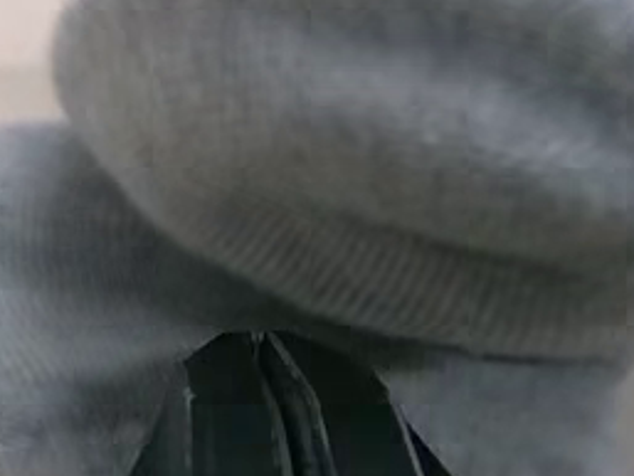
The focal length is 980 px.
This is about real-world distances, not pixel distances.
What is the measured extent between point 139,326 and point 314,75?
0.033 m

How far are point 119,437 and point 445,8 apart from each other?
4.7 cm

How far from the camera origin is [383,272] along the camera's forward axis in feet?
0.302

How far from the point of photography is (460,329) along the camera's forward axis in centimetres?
9.6

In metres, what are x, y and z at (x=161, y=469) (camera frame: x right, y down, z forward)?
(-0.011, 0.017, 0.069)

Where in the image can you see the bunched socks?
(400, 213)

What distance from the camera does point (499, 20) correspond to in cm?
7.9

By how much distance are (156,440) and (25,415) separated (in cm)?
2.3

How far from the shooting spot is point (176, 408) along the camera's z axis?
0.073m

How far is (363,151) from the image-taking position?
8.2cm

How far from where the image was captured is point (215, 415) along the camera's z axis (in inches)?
2.83

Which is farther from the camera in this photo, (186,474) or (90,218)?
(90,218)

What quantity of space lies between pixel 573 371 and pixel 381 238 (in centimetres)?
2.8

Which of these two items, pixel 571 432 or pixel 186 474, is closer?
pixel 186 474

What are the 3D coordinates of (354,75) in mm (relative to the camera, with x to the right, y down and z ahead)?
(3, -13, 80)

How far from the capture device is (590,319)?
9.8 centimetres

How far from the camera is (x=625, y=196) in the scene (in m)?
0.084
